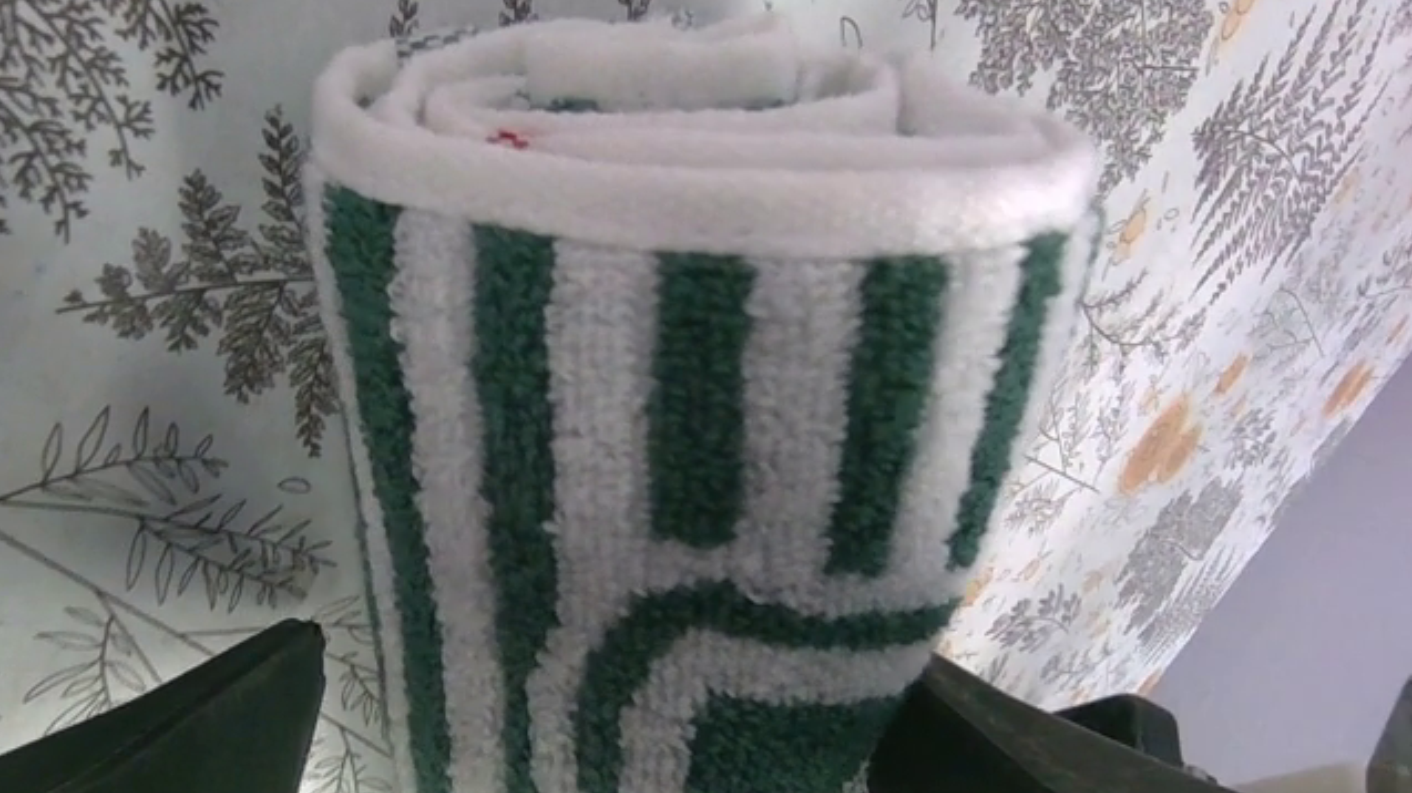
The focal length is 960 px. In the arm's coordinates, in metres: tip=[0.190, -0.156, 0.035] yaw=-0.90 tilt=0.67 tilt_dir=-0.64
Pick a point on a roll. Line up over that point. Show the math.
Roll: at (652, 486)
Spot straight below the gripper: (471, 530)
Error right in the picture: about -0.014 m (as if seen from straight overhead; perspective puts the point's pixel right of the landing spot)
Error up in the picture: about 0.058 m
Picture right, in the arm's axes = (cos(yaw), sin(yaw)) = (cos(-0.90), sin(-0.90)) = (0.622, -0.783)
Picture up, in the arm's axes = (-sin(yaw), cos(yaw)) = (0.783, 0.622)
Move = error right * picture right + error up * picture up = -0.014 * (0.622, -0.783) + 0.058 * (0.783, 0.622) = (0.037, 0.047) m
Goal = tip + move = (0.190, -0.156) + (0.037, 0.047) = (0.227, -0.109) m
Length of the move = sqrt(0.037^2 + 0.047^2) = 0.060 m
Lined up before the move (within 0.02 m)? 0.060 >= 0.02, so no
